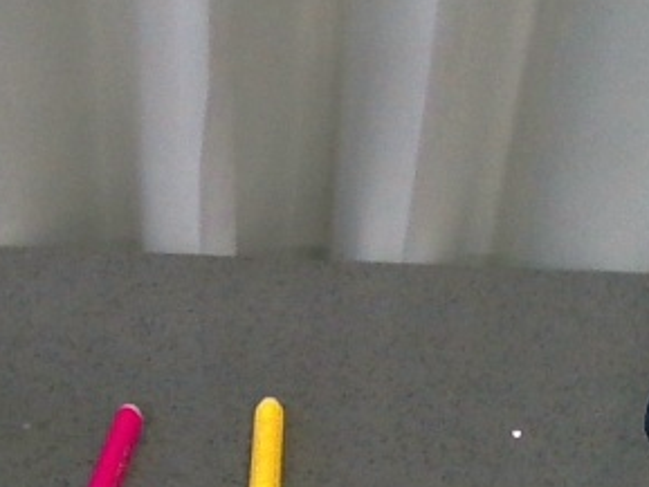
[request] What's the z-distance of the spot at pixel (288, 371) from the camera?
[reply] 54.6 centimeters
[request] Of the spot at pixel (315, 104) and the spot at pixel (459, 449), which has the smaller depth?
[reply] The spot at pixel (459, 449)
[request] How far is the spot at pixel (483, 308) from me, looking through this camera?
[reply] 61.5 centimeters
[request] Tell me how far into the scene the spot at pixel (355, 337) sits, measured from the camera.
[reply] 57.9 centimeters
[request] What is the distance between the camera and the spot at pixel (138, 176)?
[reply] 64.7 centimeters
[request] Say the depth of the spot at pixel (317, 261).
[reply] 65.2 centimeters
